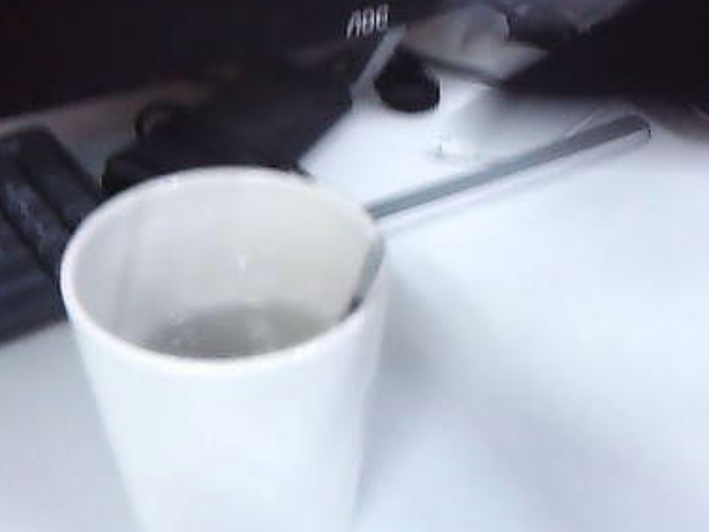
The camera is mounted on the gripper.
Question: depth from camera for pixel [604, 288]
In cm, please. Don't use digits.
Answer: Forty centimetres.

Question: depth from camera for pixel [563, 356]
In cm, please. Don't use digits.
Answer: Thirty-seven centimetres.

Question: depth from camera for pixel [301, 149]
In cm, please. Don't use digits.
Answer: Forty-seven centimetres.

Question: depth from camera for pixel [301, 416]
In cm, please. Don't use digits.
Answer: Twenty-one centimetres.

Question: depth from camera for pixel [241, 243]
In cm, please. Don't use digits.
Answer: Twenty-six centimetres.

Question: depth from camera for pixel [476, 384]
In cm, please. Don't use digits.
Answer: Thirty-five centimetres.

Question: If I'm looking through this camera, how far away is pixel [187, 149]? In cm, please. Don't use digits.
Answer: Forty-two centimetres.

